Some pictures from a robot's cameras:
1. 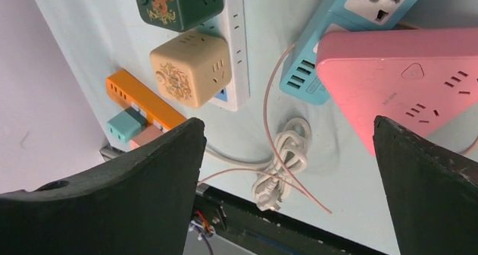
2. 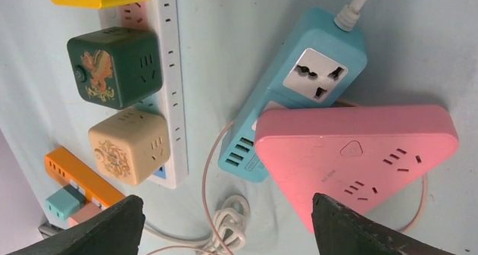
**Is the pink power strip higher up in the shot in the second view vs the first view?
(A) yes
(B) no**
B

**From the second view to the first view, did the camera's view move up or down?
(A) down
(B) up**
A

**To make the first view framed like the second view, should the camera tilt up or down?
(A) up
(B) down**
A

